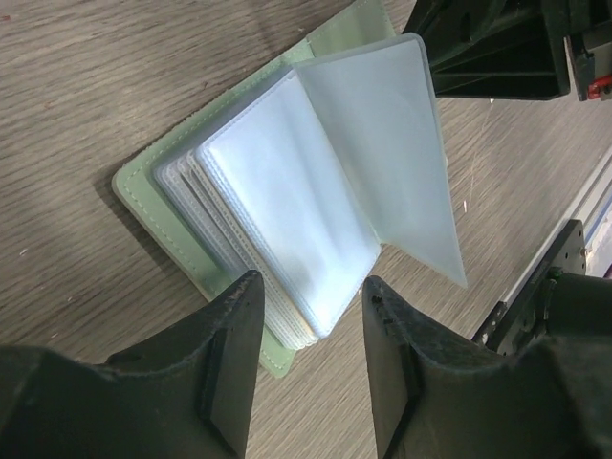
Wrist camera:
I need to know which of the surface at (132, 99) and the surface at (184, 346) is farther from the camera. That would be the surface at (132, 99).
Distance from the surface at (320, 151) to the surface at (192, 142)? That's roughly 5.2 cm.
Estimate the camera's range to the surface at (30, 107). Maybe 11.8 cm.
which one is more distant the surface at (255, 352) or the surface at (320, 151) I'd go with the surface at (320, 151).
